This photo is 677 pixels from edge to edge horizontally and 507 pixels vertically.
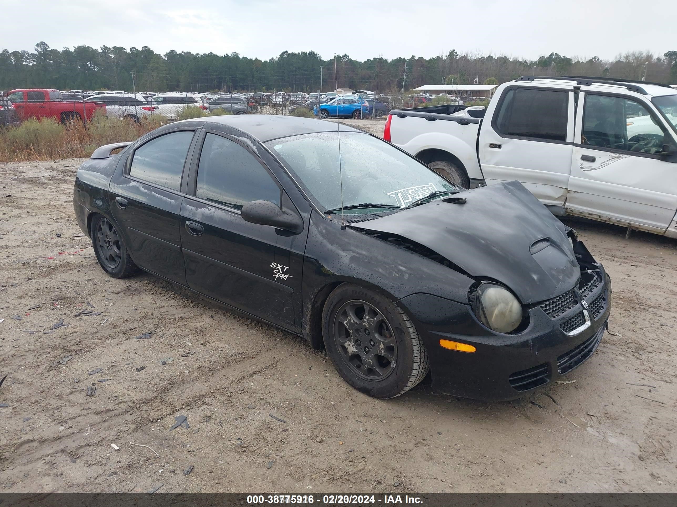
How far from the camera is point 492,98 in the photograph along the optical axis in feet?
23.0

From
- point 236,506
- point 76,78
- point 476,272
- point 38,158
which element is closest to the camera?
point 236,506

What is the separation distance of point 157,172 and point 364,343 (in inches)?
94.4

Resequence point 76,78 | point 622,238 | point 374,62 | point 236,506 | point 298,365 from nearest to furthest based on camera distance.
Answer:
point 236,506, point 298,365, point 622,238, point 374,62, point 76,78

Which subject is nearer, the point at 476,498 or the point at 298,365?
the point at 476,498

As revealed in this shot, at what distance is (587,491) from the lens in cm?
242

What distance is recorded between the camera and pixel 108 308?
14.7 ft

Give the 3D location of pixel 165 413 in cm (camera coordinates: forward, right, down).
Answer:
(302, -102, 94)

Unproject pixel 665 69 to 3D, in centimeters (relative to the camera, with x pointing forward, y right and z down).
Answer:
(2791, 1774, -999)

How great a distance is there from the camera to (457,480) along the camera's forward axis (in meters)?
2.49

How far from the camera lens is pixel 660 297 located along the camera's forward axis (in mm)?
4699

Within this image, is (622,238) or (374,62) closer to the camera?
(622,238)

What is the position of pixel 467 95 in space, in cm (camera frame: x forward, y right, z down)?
(4553, 1138, -1400)

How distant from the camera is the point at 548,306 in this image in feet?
9.37

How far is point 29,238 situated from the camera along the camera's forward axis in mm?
6465

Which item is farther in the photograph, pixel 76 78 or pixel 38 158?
pixel 76 78

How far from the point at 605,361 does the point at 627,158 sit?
3.49m

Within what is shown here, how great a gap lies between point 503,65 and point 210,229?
66.4 m

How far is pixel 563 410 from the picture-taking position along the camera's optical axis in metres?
3.02

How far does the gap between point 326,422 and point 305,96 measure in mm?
35129

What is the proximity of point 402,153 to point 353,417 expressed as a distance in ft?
7.81

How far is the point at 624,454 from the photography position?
2666 mm

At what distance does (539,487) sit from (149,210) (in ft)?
11.1
